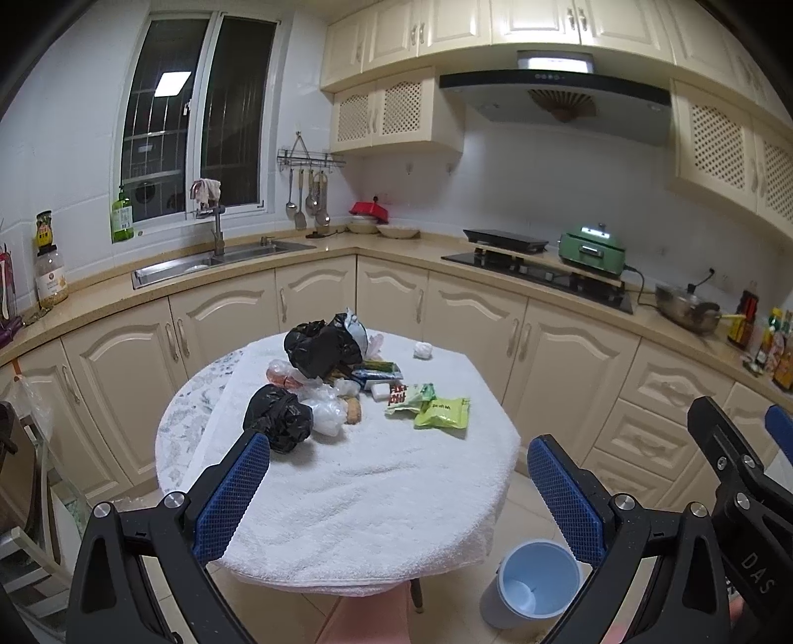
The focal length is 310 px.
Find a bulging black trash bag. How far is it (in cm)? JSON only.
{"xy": [315, 347], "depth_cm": 48.2}
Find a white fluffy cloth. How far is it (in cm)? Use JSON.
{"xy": [370, 508], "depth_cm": 31.1}
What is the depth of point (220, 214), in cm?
120.9
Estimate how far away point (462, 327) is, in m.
1.168
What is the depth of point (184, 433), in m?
0.403
